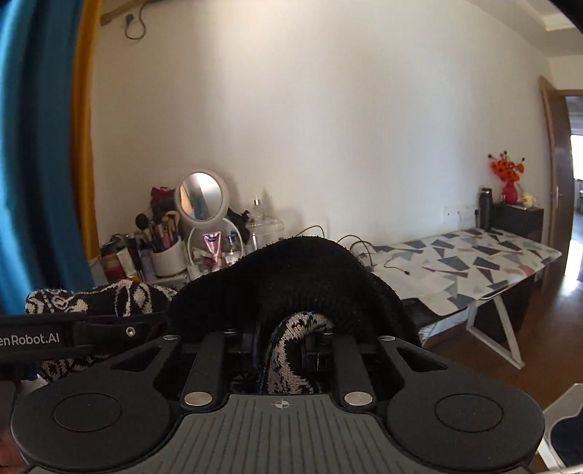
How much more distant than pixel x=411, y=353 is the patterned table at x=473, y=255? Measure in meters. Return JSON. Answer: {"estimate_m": 0.962}
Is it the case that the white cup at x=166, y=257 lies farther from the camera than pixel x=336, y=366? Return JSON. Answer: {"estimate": true}
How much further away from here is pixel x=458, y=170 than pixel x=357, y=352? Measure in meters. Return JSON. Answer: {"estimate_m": 1.194}
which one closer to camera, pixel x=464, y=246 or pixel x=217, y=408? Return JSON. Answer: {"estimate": "pixel x=217, y=408"}
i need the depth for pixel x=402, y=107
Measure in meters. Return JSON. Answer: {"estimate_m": 1.139}
